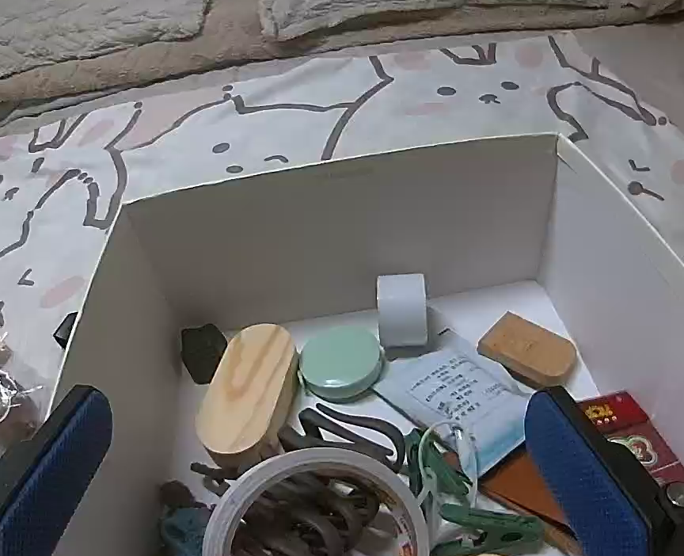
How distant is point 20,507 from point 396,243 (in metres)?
0.25

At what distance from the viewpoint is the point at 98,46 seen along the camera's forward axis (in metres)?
0.66

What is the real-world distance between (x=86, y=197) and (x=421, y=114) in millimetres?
373

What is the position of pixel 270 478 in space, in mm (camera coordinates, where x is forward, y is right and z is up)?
(170, -26, -75)

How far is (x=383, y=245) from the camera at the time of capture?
0.29m

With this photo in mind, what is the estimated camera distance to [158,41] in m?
0.67

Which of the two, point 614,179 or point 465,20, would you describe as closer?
point 614,179

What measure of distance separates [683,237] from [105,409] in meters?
0.42

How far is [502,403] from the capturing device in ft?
0.78

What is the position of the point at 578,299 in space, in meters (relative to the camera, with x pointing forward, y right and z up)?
(0.272, 0.143, -0.015)

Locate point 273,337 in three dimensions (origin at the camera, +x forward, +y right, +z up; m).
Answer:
(0.289, -0.041, -0.035)

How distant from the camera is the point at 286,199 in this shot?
0.27 meters

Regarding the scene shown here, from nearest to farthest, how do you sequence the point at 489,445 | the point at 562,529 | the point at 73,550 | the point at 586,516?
the point at 586,516, the point at 73,550, the point at 562,529, the point at 489,445

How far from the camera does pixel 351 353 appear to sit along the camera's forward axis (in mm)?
285

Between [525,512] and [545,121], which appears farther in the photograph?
[545,121]

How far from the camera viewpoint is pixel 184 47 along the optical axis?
67.7cm

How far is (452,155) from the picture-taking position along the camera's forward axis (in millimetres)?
260

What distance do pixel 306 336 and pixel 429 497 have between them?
0.14m

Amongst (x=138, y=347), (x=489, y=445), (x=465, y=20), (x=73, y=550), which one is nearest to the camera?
(x=73, y=550)

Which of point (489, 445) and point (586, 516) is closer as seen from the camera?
point (586, 516)

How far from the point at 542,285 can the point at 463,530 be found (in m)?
0.18

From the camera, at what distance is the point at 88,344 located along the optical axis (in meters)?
0.19

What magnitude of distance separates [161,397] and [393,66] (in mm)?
506
